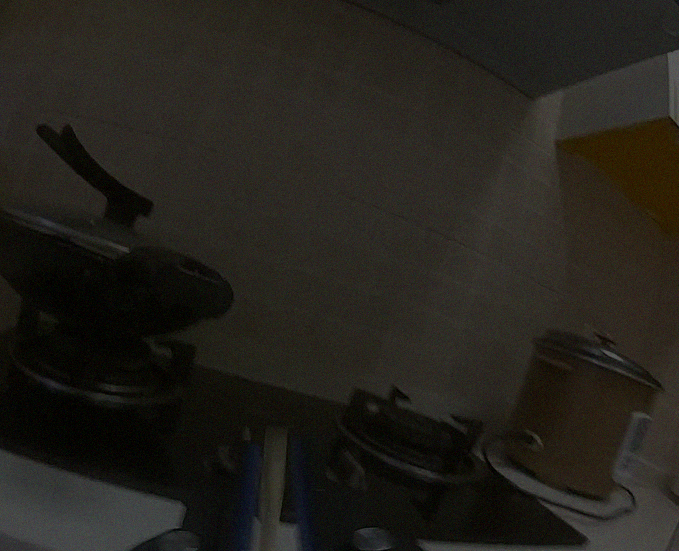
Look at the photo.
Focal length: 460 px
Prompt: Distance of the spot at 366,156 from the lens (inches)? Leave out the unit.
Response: 34

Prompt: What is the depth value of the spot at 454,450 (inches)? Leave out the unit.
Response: 21

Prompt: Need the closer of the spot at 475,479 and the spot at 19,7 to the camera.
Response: spot at 475,479

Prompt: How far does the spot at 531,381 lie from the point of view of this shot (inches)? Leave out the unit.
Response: 29

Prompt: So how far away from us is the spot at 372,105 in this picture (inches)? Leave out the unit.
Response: 34

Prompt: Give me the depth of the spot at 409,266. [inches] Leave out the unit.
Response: 35

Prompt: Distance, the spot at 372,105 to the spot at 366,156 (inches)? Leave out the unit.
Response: 4

